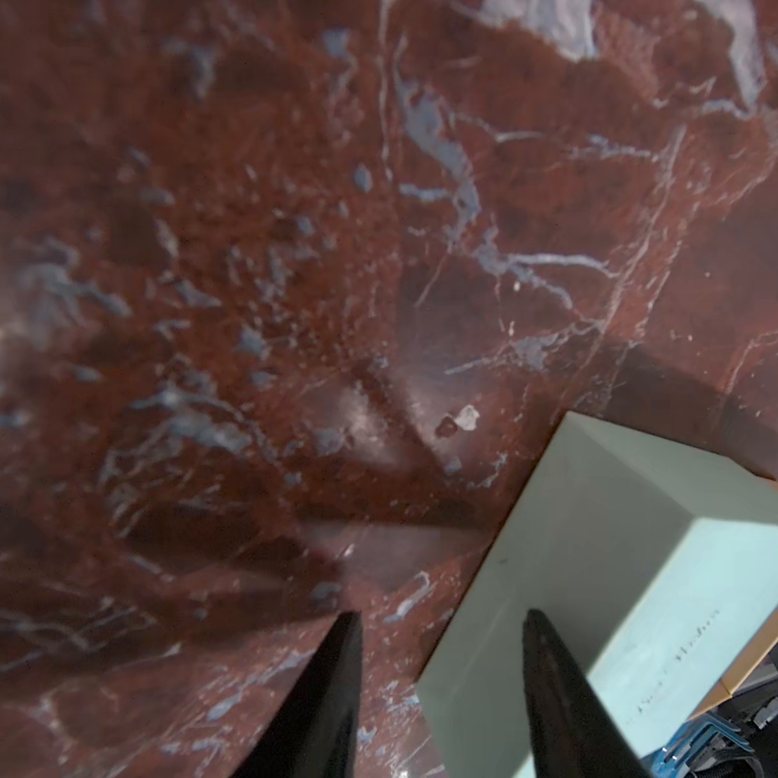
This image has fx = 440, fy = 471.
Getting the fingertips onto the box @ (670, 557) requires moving 4 cm right, 2 cm up and 0 cm back.
